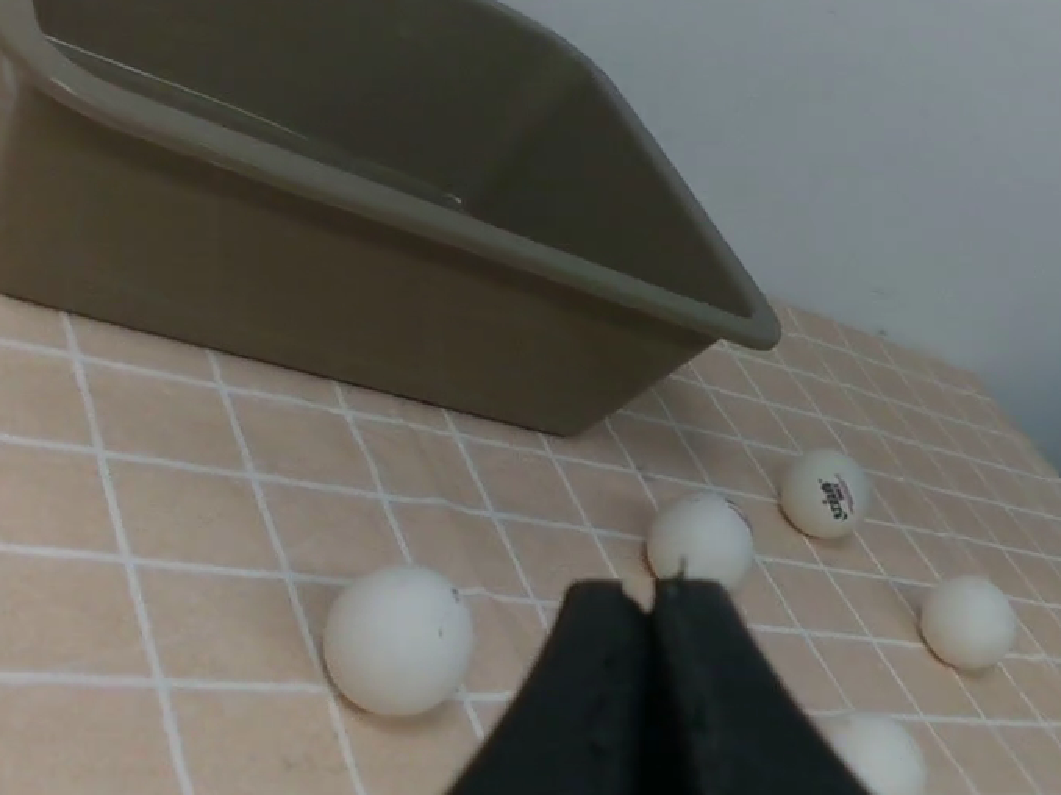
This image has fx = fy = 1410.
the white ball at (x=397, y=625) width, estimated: 3.8 centimeters
